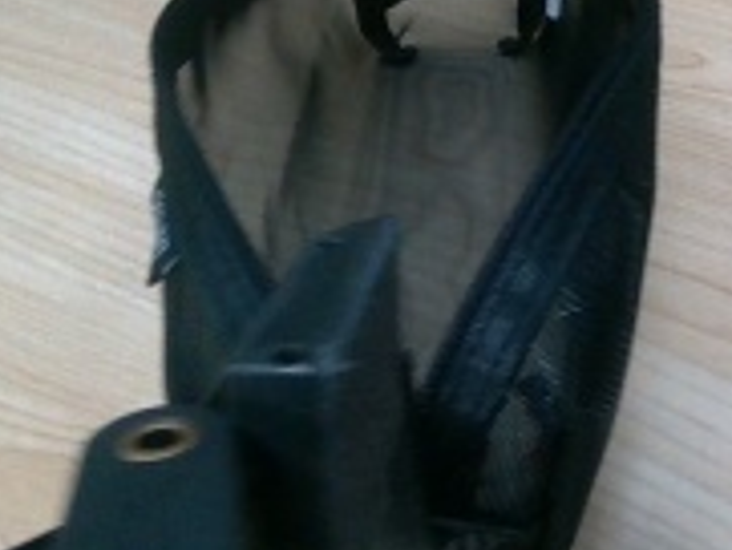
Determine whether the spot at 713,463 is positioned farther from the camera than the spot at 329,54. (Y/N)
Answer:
N
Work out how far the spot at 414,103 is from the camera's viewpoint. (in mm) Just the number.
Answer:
288
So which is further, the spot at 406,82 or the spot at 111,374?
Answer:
spot at 406,82
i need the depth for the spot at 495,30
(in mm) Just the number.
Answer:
298
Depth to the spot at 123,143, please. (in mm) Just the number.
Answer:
295
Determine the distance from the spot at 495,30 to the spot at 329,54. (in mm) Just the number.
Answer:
64
